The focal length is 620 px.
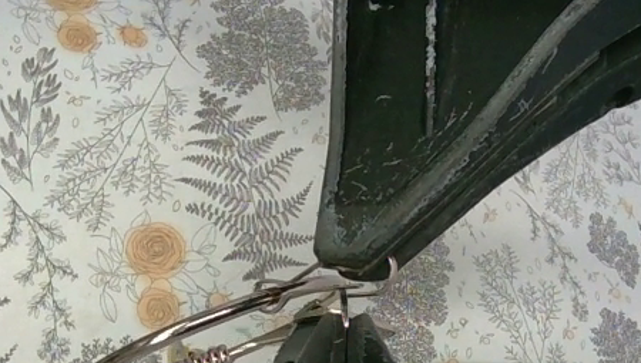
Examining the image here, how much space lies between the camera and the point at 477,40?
0.14m

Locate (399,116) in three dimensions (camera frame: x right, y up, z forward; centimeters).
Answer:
(1.8, 1.5, 14.4)

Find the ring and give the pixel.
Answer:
[170,332]

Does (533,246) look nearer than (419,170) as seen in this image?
No

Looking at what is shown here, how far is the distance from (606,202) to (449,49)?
492 millimetres

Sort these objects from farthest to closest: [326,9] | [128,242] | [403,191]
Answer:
[326,9], [128,242], [403,191]

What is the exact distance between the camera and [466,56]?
0.14 m

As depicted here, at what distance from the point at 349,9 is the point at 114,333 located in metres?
0.29

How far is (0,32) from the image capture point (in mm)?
453

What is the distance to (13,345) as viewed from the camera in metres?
0.36

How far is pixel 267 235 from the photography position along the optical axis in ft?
1.46

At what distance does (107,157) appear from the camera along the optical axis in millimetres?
434

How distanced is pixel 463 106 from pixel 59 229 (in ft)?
1.09

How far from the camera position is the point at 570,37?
0.13 m

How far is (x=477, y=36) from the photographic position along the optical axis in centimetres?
14.6

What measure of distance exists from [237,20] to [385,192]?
0.42m

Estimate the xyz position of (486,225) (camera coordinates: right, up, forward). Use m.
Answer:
(0.140, -0.037, 0.512)

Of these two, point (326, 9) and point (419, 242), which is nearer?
point (419, 242)
